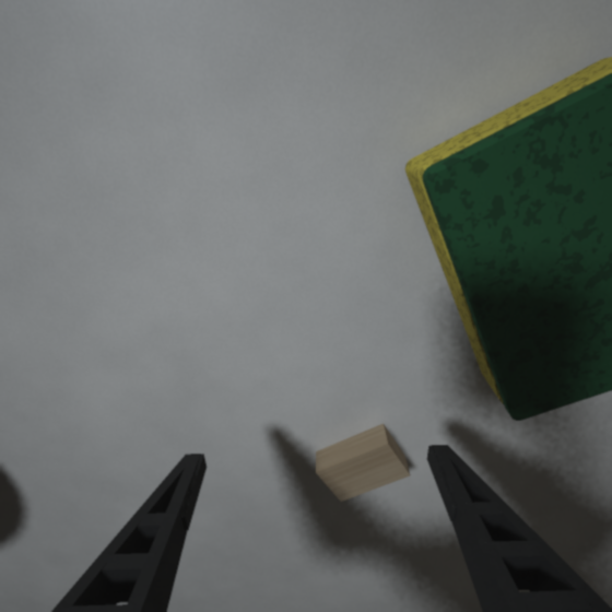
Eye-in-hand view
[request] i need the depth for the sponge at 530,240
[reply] 89mm
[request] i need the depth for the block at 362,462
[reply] 146mm
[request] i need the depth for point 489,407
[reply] 146mm
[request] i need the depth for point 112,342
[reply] 135mm
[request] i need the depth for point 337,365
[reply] 138mm
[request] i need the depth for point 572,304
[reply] 97mm
